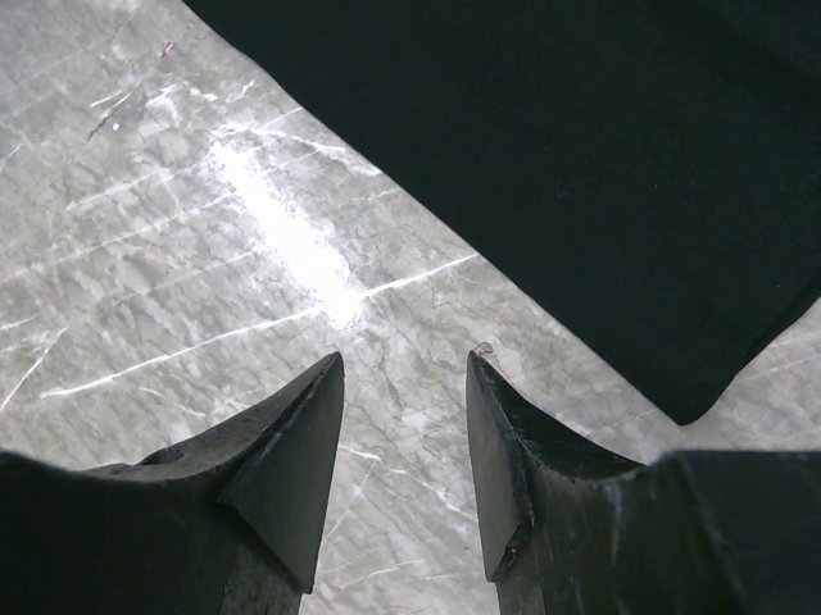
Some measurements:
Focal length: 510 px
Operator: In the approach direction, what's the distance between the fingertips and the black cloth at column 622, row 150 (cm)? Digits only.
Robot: 11.8
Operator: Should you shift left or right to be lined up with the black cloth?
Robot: right
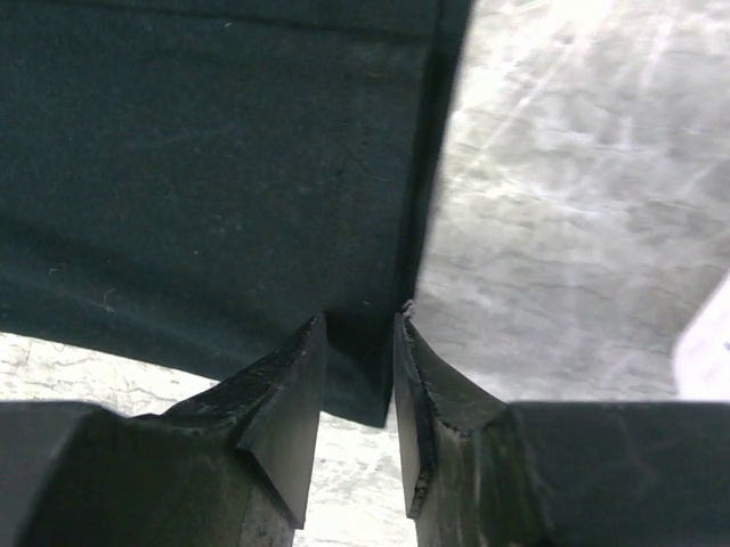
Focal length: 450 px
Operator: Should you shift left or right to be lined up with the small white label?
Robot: right
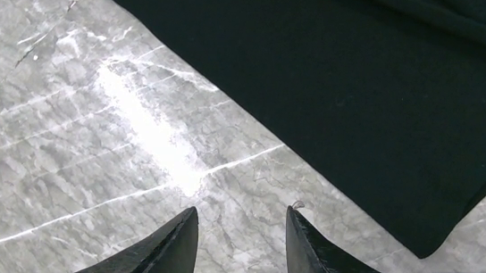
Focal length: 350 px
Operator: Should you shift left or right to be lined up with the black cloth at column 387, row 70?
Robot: right
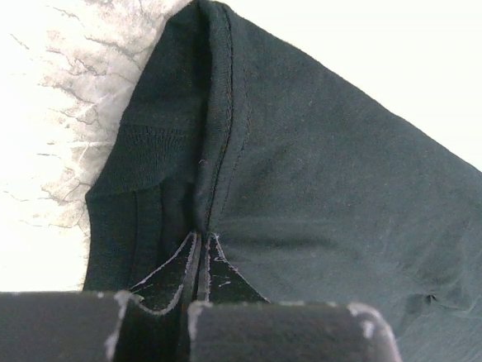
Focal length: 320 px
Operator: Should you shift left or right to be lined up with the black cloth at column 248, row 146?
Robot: right
